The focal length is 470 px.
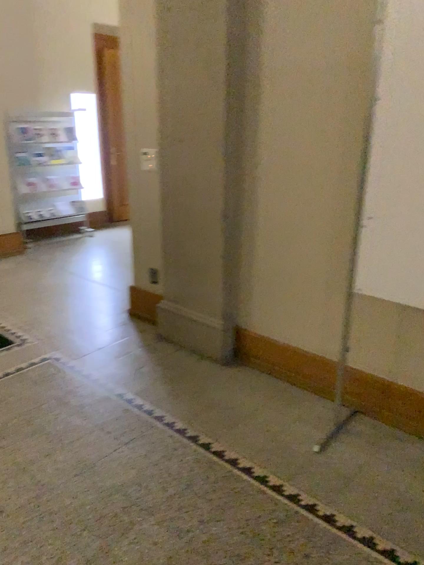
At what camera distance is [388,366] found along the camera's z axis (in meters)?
2.32

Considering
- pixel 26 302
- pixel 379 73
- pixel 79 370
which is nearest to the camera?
pixel 379 73

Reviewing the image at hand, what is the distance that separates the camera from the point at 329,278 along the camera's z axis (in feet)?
8.07

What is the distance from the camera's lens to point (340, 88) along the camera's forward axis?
218 centimetres

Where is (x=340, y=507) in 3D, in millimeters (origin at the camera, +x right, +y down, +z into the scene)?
(510, 916, 1847)

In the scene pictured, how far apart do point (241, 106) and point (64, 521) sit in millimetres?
2134

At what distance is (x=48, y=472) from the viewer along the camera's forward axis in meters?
2.03

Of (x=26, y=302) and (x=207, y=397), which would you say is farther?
(x=26, y=302)

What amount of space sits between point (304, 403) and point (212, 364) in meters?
0.66

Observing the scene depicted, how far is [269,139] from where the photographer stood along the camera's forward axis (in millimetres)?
2500

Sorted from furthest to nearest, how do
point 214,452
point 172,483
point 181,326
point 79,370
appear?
1. point 181,326
2. point 79,370
3. point 214,452
4. point 172,483

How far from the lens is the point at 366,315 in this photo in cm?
235

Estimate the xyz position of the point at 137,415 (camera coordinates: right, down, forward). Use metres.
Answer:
(-0.39, 0.72, 2.43)

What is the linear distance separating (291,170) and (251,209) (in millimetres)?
347

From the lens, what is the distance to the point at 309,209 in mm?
2441

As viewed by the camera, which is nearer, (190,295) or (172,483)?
(172,483)

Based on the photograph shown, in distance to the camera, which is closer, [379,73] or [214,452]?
[379,73]

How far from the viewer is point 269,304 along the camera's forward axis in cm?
276

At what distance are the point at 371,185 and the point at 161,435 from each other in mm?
1499

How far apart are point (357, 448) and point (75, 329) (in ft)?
6.98

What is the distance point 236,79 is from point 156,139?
2.24 ft

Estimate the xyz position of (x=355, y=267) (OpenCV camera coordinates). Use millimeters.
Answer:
(634, -41, 2049)

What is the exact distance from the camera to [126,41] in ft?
10.1
